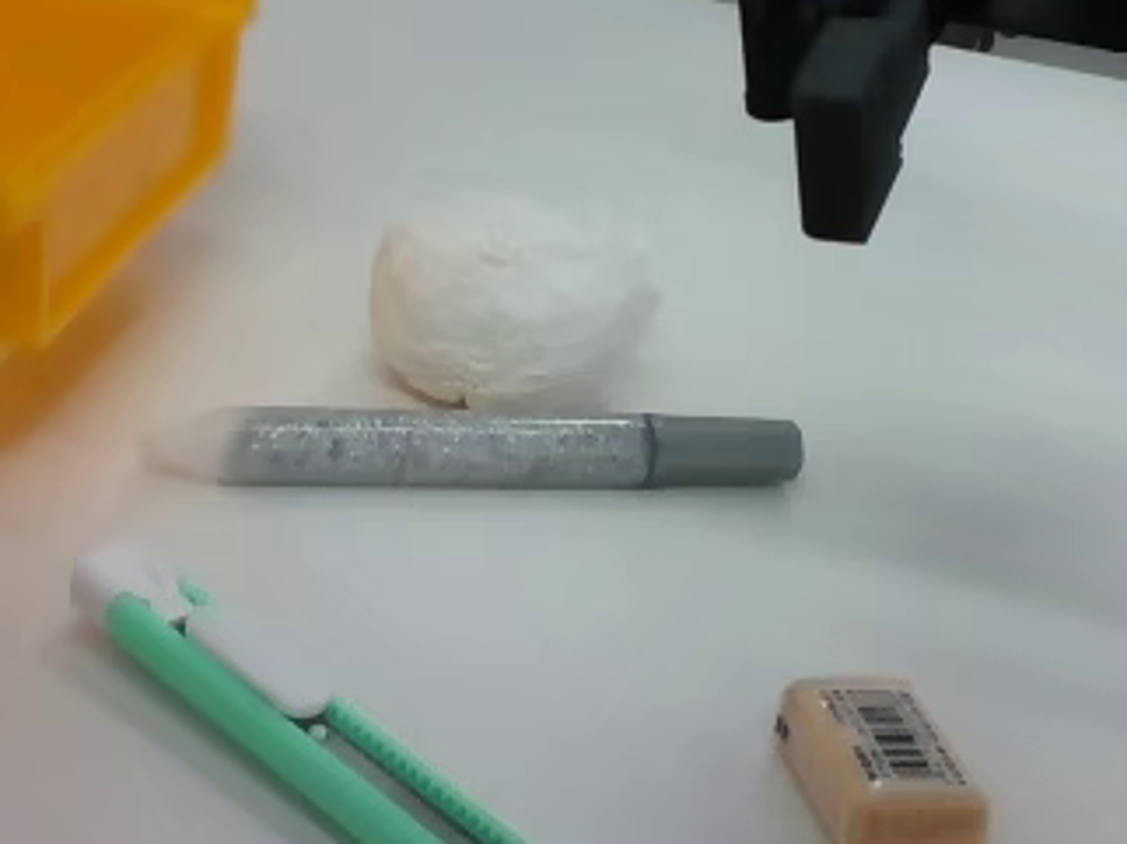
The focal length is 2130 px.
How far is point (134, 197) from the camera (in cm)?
43.0
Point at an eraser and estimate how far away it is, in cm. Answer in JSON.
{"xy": [883, 768], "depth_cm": 32.9}
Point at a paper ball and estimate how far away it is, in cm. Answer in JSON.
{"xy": [509, 302], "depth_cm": 44.9}
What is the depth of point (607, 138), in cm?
60.6
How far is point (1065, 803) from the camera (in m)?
0.350
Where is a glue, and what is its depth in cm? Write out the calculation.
Position in the image: (495, 446)
Opposite edges: (155, 448), (803, 448)
Apparent size = 803 - 155 = 648 px
True size ≈ 12.8 cm
Depth = focal length × true size / apparent size = 2130 × 12.8 / 648 = 42.1 cm
